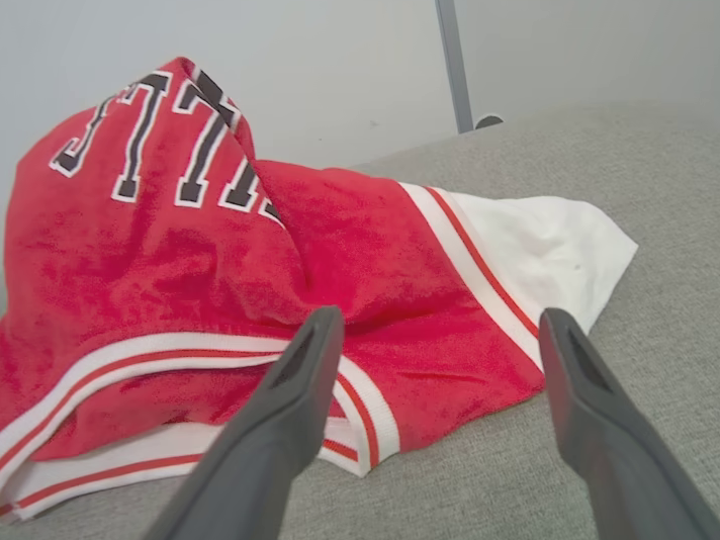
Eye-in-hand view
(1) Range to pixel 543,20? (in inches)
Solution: 23.3 in
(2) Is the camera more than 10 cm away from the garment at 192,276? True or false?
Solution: true
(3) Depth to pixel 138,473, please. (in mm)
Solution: 216 mm
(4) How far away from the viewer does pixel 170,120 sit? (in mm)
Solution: 229 mm
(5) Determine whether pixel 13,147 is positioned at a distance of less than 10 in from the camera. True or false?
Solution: false
